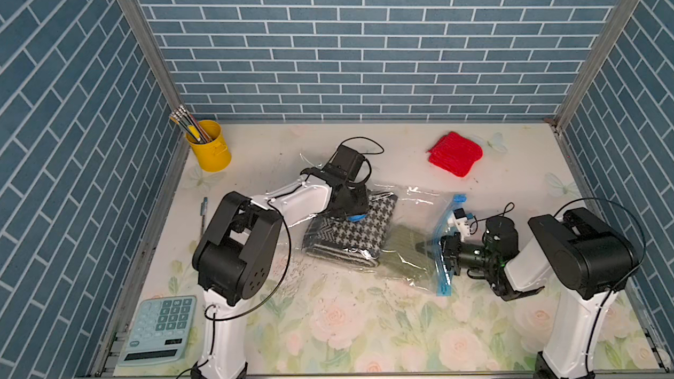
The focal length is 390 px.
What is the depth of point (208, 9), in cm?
97.4
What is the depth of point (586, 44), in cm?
106.6
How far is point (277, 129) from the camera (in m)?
1.216
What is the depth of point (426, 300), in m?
0.878
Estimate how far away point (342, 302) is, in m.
0.876
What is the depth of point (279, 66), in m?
1.102
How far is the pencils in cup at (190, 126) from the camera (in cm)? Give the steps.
True size ~ 10.9 cm
Endpoints: (175, 111), (206, 142)
Size in pixels = sqrt((206 - 175)**2 + (142 - 111)**2) = 44 px
Distance from the camera = focal length * true size / size in pixels = 390 * 10.9 / 44 = 96.6 cm
